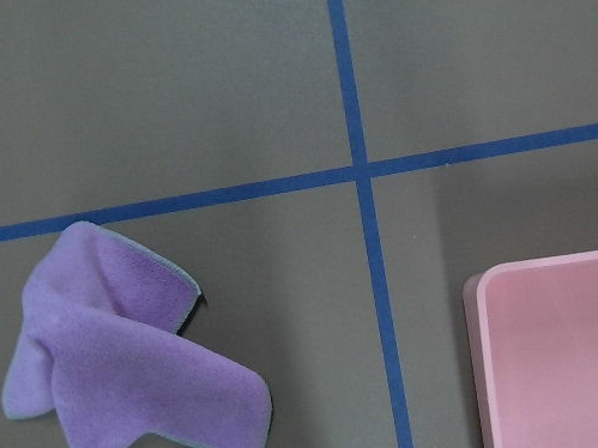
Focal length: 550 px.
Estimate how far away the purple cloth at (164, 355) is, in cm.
32.5
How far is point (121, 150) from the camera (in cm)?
37.7
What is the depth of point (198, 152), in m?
0.38
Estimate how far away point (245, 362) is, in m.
0.38
